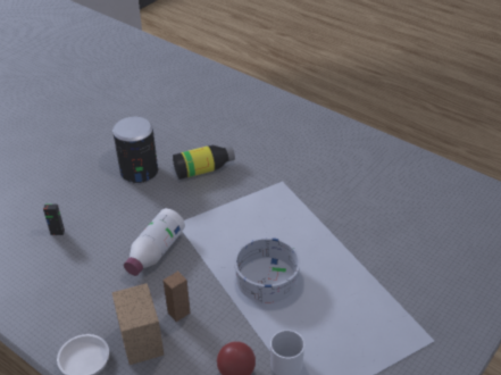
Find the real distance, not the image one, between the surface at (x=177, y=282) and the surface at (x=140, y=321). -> roughly 8.7 cm
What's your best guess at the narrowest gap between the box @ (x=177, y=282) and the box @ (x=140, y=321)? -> roughly 2.4 cm
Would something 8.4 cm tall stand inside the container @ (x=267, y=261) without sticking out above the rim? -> no
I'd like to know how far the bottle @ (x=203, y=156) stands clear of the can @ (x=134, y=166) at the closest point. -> roughly 3.0 cm
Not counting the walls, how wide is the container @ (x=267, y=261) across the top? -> roughly 10.0 cm
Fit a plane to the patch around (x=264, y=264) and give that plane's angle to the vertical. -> roughly 89 deg
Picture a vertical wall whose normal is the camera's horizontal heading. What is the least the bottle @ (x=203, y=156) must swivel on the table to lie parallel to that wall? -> roughly 22 deg
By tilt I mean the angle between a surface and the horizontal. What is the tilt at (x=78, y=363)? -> roughly 0 deg
